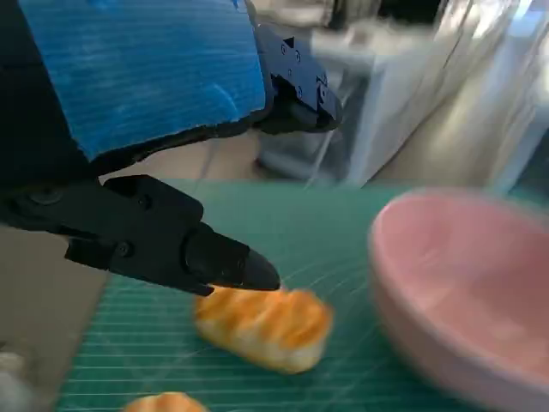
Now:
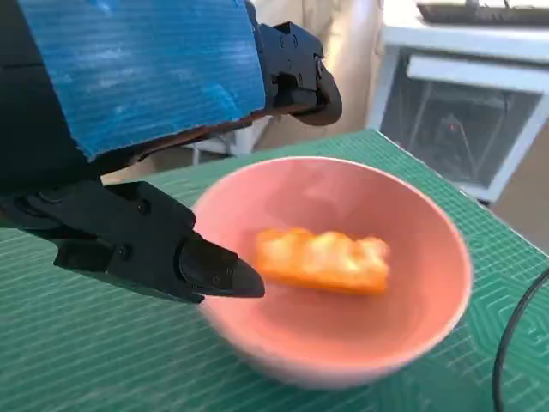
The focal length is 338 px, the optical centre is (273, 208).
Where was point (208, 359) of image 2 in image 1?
[345, 355]
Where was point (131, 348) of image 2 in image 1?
hidden
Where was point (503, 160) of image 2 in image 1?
out of view
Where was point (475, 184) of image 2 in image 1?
out of view
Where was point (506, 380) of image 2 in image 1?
out of view
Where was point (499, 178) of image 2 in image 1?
out of view
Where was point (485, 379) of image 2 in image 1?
out of view
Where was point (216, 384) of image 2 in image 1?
[352, 379]
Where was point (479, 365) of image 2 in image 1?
out of view
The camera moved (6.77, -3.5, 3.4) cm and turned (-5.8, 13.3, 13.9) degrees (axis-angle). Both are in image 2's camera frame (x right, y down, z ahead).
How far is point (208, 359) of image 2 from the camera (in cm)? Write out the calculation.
Match in image 1: (345, 355)
Lens distortion: small
Without the rotation = (345, 355) rotated by (5.8, -13.3, -13.9) degrees = (292, 301)
Shift in x = 292 - 208 = 84 px
Pixels from centre = 292 - 273 = 19 px
Depth = (focal length * move right - pixels from centre * move ahead) / shift = (338 * 6.77 - 19 * 3.4) / 84 = (2288.26 - 64.6) / 84 = 2223.66 / 84 = 26.5 cm
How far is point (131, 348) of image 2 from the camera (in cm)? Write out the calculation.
Match in image 1: hidden, so can't triangulate
Depth by eye ~ 26.3 cm
